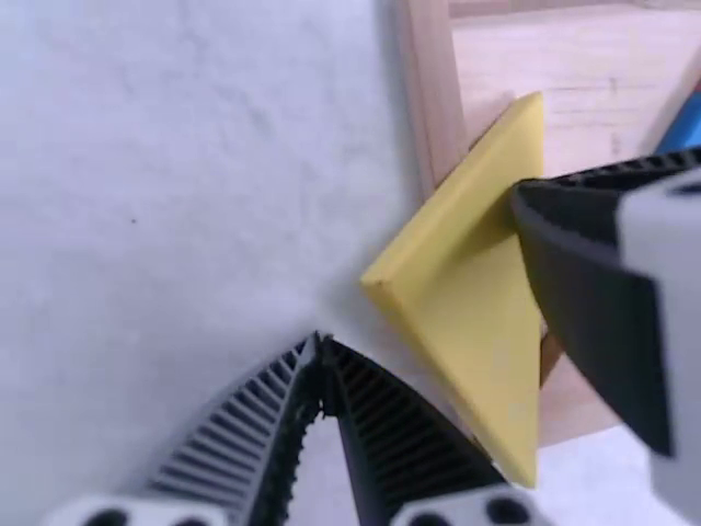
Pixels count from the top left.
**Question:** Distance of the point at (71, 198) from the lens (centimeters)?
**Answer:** Roughly 10.5 centimeters.

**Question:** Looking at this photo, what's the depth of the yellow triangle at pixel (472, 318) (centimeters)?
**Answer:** Roughly 11.1 centimeters.

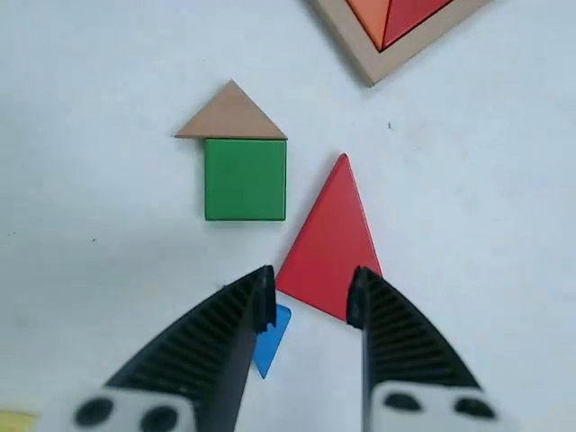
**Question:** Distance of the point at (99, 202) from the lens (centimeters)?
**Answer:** Roughly 17.9 centimeters.

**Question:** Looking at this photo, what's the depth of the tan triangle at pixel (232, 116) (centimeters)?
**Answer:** Roughly 17.4 centimeters.

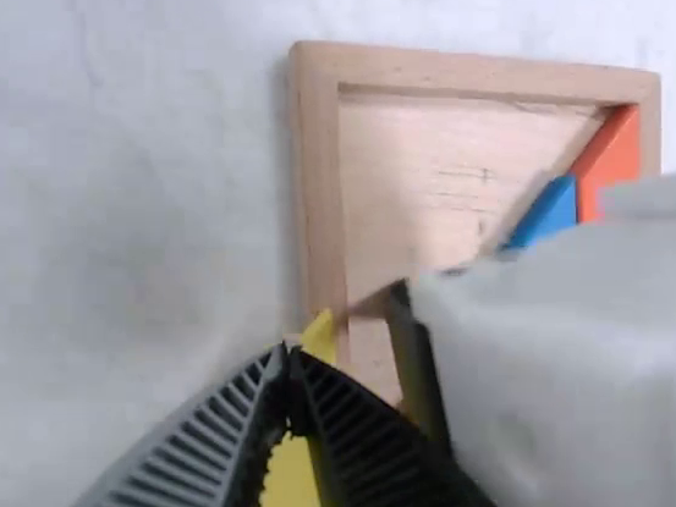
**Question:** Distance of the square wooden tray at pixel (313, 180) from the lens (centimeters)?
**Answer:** Roughly 13.9 centimeters.

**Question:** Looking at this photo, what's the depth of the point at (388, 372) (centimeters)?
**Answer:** Roughly 15.3 centimeters.

